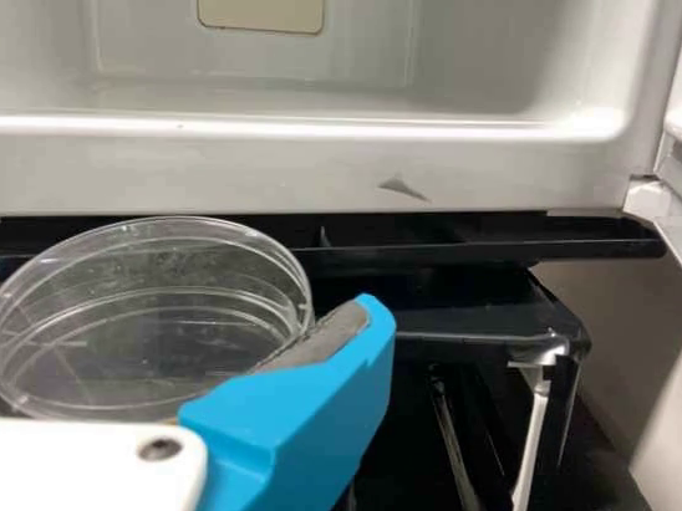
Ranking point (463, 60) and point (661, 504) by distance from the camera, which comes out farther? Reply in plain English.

Out of point (463, 60) and point (661, 504), the one further from the camera is point (463, 60).

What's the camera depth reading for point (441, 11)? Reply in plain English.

From where the picture was taken, point (441, 11) is about 0.438 m away.

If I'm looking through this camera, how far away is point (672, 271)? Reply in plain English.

From the viewpoint of this photo, point (672, 271) is 0.299 m away.

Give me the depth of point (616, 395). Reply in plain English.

The distance from the camera to point (616, 395) comes out to 0.353 m.

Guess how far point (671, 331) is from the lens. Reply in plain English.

The camera sees point (671, 331) at a depth of 0.300 m.

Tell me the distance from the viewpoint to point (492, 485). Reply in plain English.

Point (492, 485) is at a depth of 0.307 m.

